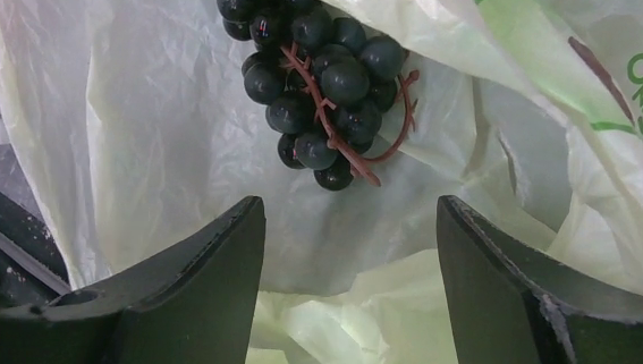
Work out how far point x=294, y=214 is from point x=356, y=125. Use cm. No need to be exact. 6 cm
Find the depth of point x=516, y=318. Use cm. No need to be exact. 8 cm
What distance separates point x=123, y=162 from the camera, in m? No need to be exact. 0.26 m
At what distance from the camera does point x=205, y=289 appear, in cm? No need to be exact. 9 cm
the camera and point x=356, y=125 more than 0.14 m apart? yes
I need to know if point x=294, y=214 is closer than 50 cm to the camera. yes
